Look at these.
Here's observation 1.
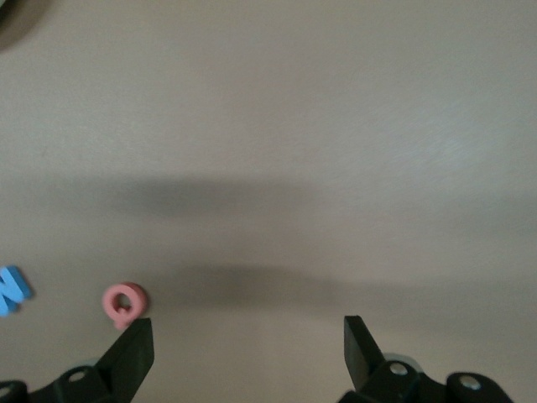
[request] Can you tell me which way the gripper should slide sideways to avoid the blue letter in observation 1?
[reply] right
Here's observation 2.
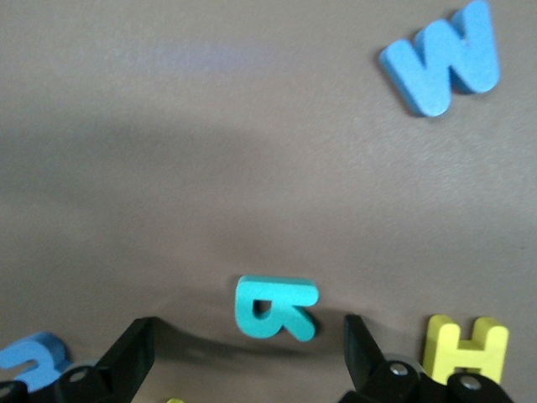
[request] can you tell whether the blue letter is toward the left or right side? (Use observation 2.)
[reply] right
